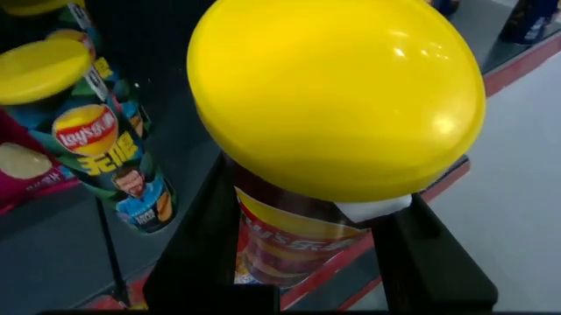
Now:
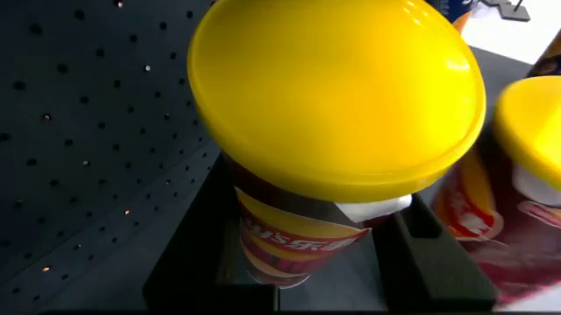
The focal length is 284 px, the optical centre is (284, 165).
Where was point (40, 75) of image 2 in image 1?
out of view
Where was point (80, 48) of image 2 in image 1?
out of view
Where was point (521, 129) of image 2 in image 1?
out of view
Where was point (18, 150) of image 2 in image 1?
out of view
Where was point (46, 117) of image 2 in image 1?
out of view
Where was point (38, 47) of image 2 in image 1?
out of view
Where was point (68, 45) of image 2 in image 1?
out of view
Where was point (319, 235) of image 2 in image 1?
on the gripper
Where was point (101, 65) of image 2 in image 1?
out of view
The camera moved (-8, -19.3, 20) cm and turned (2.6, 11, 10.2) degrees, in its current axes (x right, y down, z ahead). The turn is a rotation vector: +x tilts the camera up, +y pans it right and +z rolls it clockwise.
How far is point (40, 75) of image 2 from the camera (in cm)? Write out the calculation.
In image 1: out of view, so can't triangulate
Depth by eye ≈ 18.4 cm
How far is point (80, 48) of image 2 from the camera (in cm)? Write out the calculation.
In image 1: out of view, so can't triangulate
Depth by eye ≈ 19.2 cm
